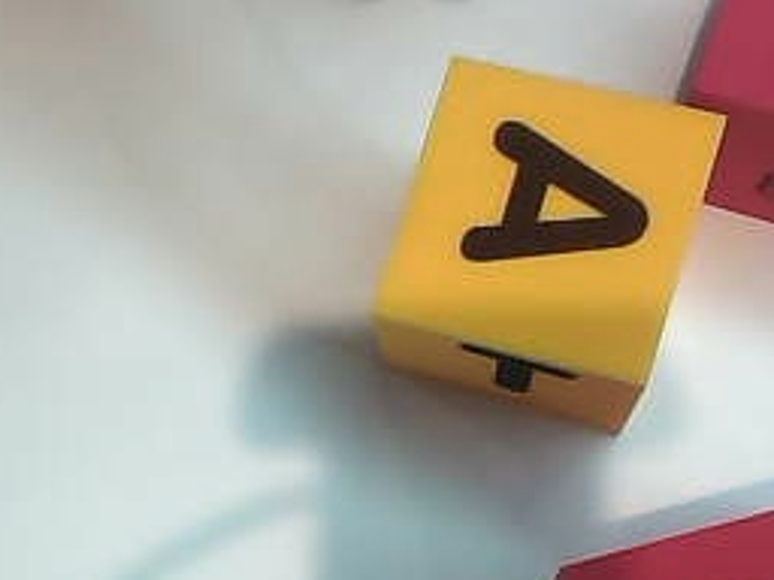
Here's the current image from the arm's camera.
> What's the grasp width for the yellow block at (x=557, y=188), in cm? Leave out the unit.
4.8
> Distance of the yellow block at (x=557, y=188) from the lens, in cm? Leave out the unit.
24.1
